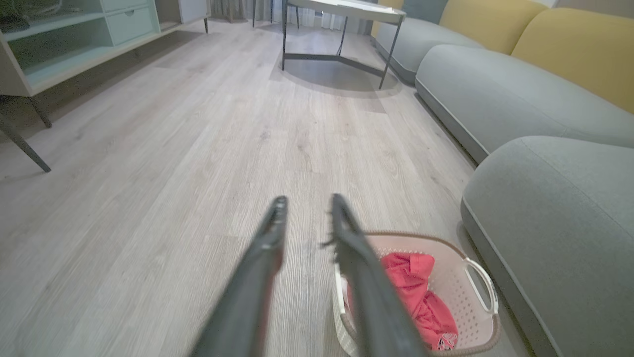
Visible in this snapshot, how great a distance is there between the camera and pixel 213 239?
0.65 m

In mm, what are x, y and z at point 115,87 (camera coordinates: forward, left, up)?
(1278, 1085, 452)

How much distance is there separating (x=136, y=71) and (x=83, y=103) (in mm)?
447

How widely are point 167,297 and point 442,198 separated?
2.919 feet

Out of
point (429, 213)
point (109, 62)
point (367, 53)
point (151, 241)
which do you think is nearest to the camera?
point (151, 241)

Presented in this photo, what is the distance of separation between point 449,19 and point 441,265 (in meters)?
2.81

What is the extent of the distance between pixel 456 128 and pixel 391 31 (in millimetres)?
1468

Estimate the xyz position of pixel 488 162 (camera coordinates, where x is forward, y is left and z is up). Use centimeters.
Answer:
(64.4, -46.7, 2.0)

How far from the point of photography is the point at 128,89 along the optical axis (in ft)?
4.16

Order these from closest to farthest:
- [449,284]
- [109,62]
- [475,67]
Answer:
1. [449,284]
2. [475,67]
3. [109,62]

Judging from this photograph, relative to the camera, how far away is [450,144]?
3.988 ft

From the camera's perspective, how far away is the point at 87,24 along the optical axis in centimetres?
112.9

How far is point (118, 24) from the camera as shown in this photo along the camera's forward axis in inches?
47.37

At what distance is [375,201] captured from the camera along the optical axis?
0.83 meters

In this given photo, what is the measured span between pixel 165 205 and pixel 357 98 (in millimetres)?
1221

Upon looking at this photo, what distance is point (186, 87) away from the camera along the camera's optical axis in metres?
1.36

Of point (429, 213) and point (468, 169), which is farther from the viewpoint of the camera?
point (468, 169)

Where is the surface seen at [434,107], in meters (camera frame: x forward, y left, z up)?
(1.423, -0.702, 0.370)

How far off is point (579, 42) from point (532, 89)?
75.1 centimetres

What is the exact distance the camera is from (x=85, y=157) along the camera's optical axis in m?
0.83

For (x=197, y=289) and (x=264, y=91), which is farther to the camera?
(x=264, y=91)

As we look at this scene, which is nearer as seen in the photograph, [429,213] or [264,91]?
[429,213]

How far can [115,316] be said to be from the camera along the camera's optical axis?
482 mm
